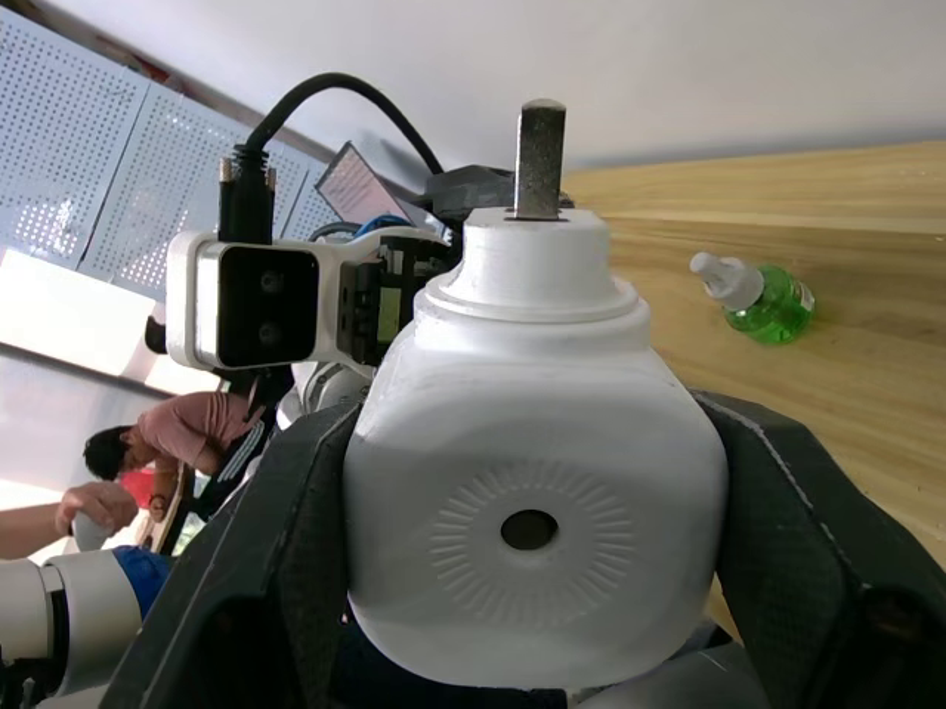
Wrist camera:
width of the white cap at pixel (733, 284) (inches) = 1
camera depth of the white cap at pixel (733, 284) (inches) = 13
the white cap at pixel (733, 284) → the green bottle at pixel (766, 303) length (inches) = 1
the green bottle at pixel (766, 303) depth from viewpoint (inches) = 13
